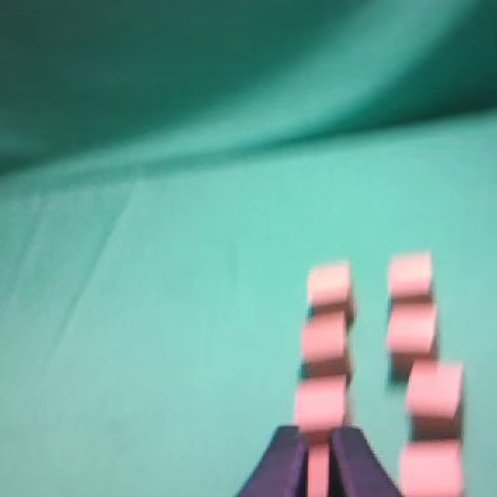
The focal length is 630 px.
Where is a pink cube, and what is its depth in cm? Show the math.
Pixel: (436, 382)
Edges: (434, 362), (434, 437)
Size in the image = 437 - 362 = 75 px
Actual size ~ 4.5 cm
Distance from the camera = focal length * actual size / size in the image = 630 * 4.5 / 75 = 37.8 cm
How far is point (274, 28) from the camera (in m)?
0.637
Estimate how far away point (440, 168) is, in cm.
59.7
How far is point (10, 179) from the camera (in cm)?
78.0
